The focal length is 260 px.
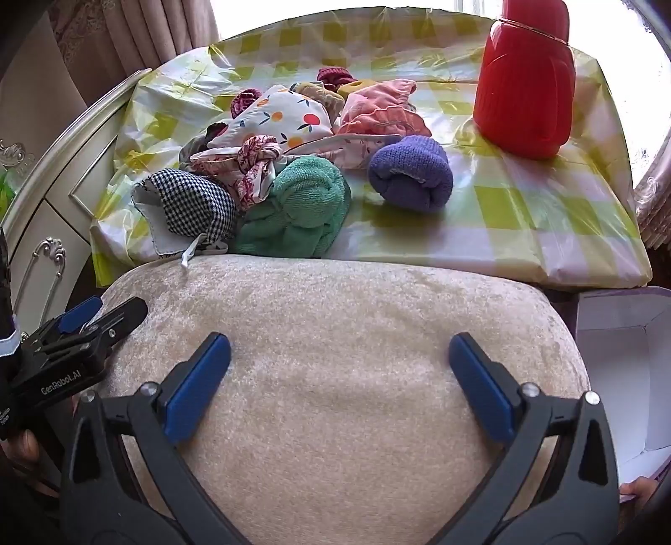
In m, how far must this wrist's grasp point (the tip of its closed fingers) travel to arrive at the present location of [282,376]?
0.04

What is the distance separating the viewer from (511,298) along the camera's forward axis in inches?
4.92

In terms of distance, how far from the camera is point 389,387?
96 mm

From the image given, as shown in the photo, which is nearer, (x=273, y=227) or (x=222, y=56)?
(x=273, y=227)

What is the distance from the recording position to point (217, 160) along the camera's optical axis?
20.2 cm

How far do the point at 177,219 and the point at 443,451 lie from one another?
224 millimetres

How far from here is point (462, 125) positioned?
0.29 metres

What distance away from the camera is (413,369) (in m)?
0.10

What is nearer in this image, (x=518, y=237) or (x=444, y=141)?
(x=518, y=237)

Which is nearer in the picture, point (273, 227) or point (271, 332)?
point (271, 332)

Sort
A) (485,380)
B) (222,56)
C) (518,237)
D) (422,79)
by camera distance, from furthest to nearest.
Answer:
(222,56) > (422,79) > (518,237) > (485,380)

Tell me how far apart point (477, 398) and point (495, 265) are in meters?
0.13

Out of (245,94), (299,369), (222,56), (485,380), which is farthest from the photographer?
(222,56)

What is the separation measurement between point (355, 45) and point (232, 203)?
1.764 ft

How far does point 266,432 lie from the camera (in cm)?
8.4

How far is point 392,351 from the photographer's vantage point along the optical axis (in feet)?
0.36

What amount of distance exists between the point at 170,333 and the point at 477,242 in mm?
231

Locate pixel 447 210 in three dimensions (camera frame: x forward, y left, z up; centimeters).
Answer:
(21.5, -9.7, 4.5)

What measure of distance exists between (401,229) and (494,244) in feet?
0.27

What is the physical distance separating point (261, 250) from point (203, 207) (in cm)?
6.3

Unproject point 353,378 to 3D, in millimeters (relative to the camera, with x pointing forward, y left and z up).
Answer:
(101, -6, -50)

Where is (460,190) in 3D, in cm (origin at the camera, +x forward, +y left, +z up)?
(22.5, -11.8, 6.8)

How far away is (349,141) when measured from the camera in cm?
20.7

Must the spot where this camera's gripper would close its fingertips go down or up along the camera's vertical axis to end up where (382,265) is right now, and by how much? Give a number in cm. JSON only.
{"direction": "up", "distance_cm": 3.4}

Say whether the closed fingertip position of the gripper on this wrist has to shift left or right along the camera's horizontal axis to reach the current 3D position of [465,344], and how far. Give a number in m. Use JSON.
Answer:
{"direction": "right", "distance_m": 0.052}

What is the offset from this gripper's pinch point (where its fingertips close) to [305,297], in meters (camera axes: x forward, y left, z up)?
(0.006, 0.019, 0.017)

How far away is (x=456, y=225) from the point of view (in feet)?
0.67
